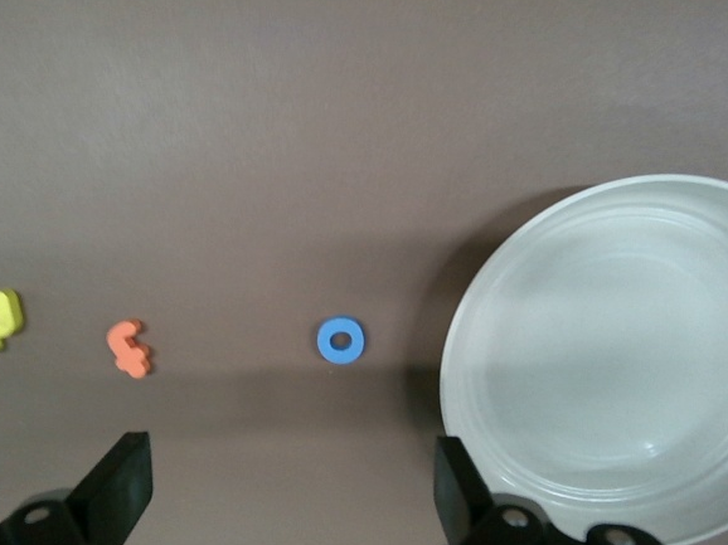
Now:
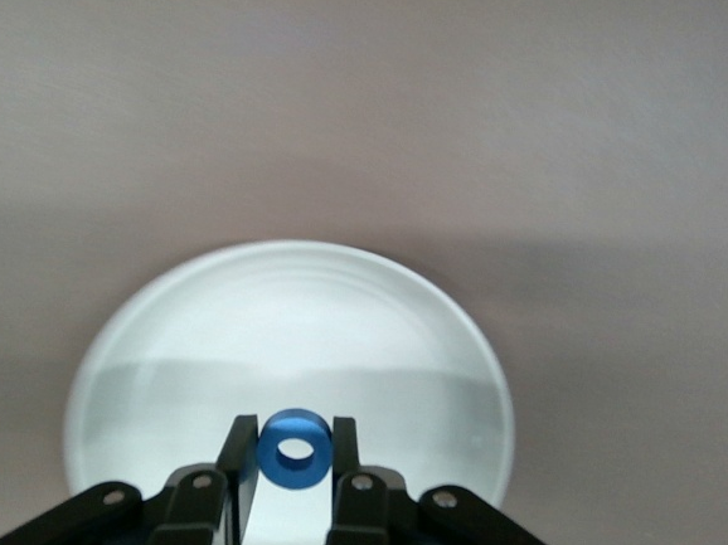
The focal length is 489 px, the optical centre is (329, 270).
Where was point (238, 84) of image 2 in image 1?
[565, 44]
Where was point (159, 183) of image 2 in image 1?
[492, 140]
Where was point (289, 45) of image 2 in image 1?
[611, 3]
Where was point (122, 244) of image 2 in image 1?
[458, 199]
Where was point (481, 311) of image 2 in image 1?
out of view
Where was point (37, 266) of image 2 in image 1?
[383, 225]
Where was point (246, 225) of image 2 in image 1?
[569, 172]
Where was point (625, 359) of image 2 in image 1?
out of view
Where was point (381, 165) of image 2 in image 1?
[694, 104]
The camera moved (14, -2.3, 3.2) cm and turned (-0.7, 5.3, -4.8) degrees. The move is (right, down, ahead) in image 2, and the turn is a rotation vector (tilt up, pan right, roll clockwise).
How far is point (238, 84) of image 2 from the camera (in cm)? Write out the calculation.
Match in image 1: (565, 44)
Lens distortion: small
Corrected for the turn = (565, 44) rotated by (0.7, -5.3, 4.8) degrees = (530, 64)
Shift in x = 530 - 238 = 292 px
Pixels from centre = 530 - 329 = 201 px
Depth = (focal length * move right - pixels from centre * move ahead) / shift = (489 * 14 - 201 * 3.2) / 292 = (6846 - 643.2) / 292 = 6202.8 / 292 = 21.2 cm
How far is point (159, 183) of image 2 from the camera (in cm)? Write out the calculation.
Match in image 1: (492, 140)
Lens distortion: small
Corrected for the turn = (492, 140) rotated by (0.7, -5.3, 4.8) degrees = (454, 149)
Shift in x = 454 - 159 = 295 px
Pixels from centre = 454 - 329 = 125 px
Depth = (focal length * move right - pixels from centre * move ahead) / shift = (489 * 14 - 125 * 3.2) / 295 = (6846 - 400) / 295 = 6446 / 295 = 21.9 cm
